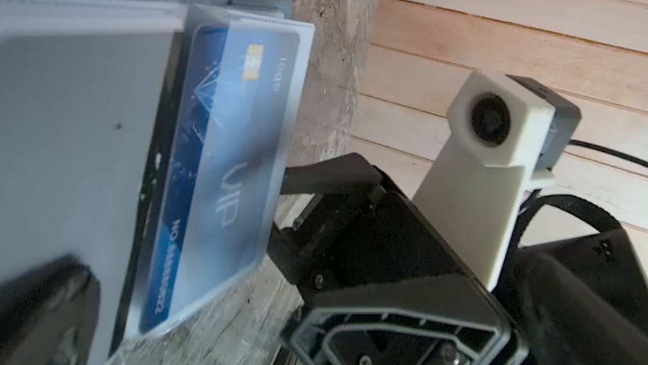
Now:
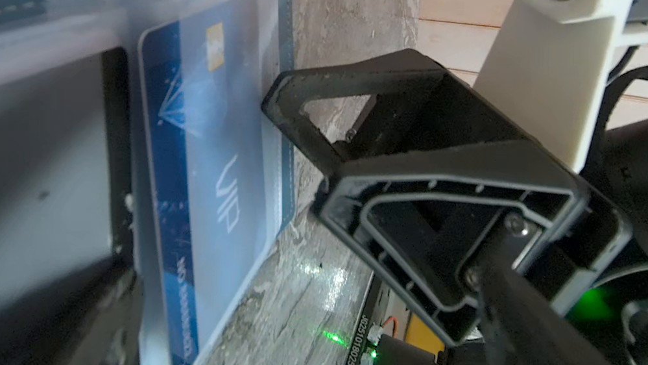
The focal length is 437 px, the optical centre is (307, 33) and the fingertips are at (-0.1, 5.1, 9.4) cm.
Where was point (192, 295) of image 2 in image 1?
[177, 257]
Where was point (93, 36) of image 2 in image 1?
[171, 20]
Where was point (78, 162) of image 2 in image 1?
[141, 110]
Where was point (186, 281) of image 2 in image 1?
[176, 242]
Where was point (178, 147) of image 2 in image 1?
[201, 124]
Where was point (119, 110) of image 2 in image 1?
[172, 80]
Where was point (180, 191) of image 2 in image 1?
[186, 162]
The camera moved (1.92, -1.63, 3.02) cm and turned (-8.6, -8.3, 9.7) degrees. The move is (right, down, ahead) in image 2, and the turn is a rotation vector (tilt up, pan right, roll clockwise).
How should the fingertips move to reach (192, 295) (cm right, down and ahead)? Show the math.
Match in image 1: (177, 257)
Lens distortion: small
Without the rotation = (177, 257) rotated by (8.6, 8.3, -9.7) degrees = (280, 187)
Parallax in y = 187 - 295 = -108 px
Pixels from centre = 187 - 33 = 154 px
Depth = (focal length * move down - pixels from centre * move ahead) / parallax = (437 * (-1.63) - 154 * 3.02) / (-108) = (-712.31 - 465.08) / (-108) = -1177.39 / (-108) = 10.9 cm
Right of the camera: about -2.9 cm
Down from the camera: about 6.1 cm
Offset = (right, down, depth) - fingertips = (-2.9, 6.1, 10.9) - (-0.1, 5.1, 9.4) = (-2.8, 1.0, 1.5) cm
Between the fingers? maybe
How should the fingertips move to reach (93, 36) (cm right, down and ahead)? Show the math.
Match in image 1: (171, 20)
Lens distortion: small
Without the rotation = (171, 20) rotated by (8.6, 8.3, -9.7) degrees = (231, -27)
Parallax in x = 231 - 93 = 138 px
Pixels from centre = 231 - 307 = -76 px
Depth = (focal length * move right - pixels from centre * move ahead) / parallax = (437 * 1.92 - (-76) * 3.02) / 138 = (839.04 - (-229.52)) / 138 = 1068.56 / 138 = 7.7 cm
Right of the camera = (x - centre x) * depth / focal length = (93 - 307) * 7.7 / 437 = -3.8 cm
Down from the camera = (y - centre y) * depth / focal length = (36 - 33) * 7.7 / 437 = 0.1 cm
Offset = (right, down, depth) - fingertips = (-3.8, 0.1, 7.7) - (-0.1, 5.1, 9.4) = (-3.7, -5.0, -1.7) cm
Between the fingers? no
